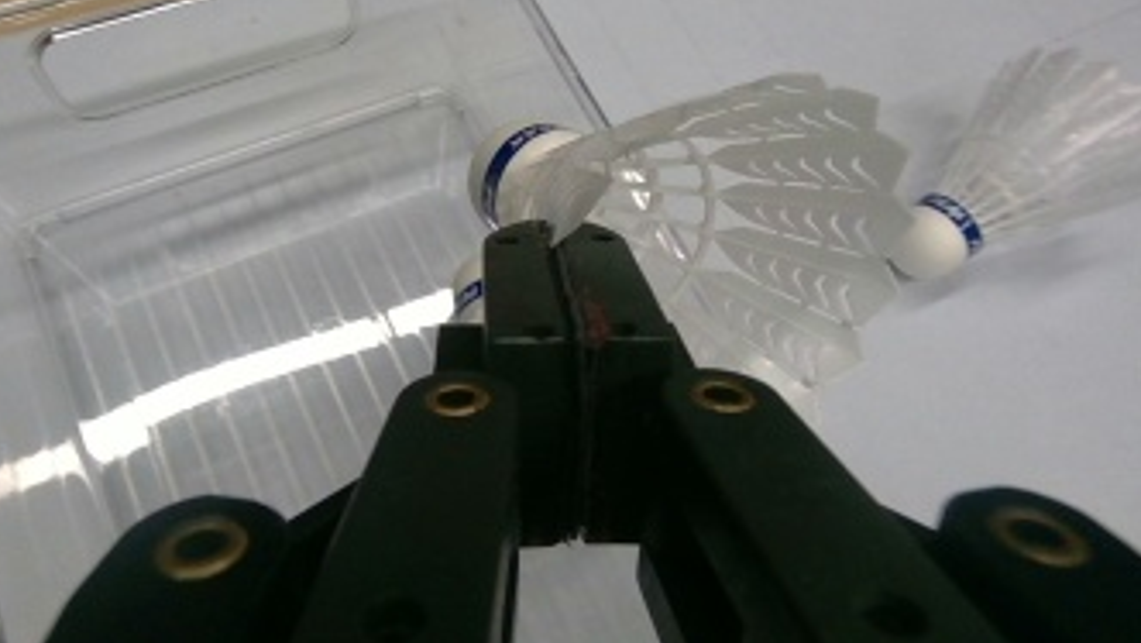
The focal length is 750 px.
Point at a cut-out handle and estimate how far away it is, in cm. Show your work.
Location: (142, 56)
Endpoints: (45, 81), (351, 3)
Apparent span = √((351 - 45)² + (81 - 3)²) = 316 px
Actual span ≈ 11.0 cm
Depth = focal length · actual span / apparent span = 750 · 11.0 / 316 = 26.1 cm
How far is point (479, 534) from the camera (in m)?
0.06
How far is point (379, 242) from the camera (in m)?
0.24
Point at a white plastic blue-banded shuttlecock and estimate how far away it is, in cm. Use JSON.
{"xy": [1063, 153], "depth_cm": 23.5}
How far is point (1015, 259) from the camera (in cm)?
27.1
